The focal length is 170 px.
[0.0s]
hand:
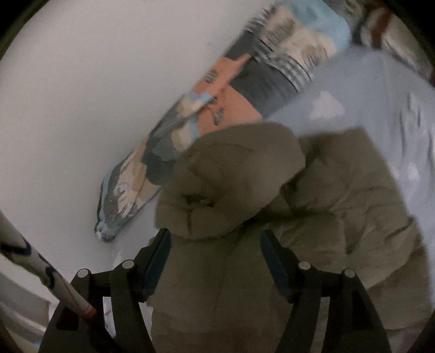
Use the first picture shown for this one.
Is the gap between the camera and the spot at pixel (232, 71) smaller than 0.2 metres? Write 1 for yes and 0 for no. 0
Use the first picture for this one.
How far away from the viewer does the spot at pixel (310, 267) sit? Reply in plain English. The depth is 0.066 metres.
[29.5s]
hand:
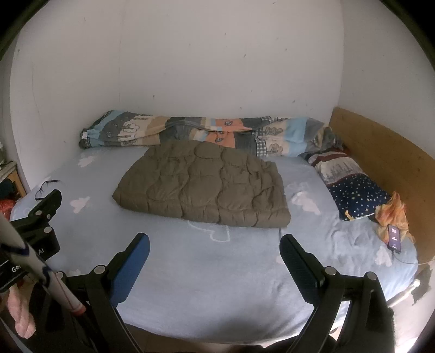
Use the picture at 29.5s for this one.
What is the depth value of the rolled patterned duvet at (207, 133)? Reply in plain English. 0.903 metres from the camera.
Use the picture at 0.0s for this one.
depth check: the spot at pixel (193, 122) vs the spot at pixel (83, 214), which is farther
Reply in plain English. The spot at pixel (83, 214) is more distant.
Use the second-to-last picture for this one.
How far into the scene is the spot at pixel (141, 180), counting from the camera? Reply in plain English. About 0.590 metres from the camera.
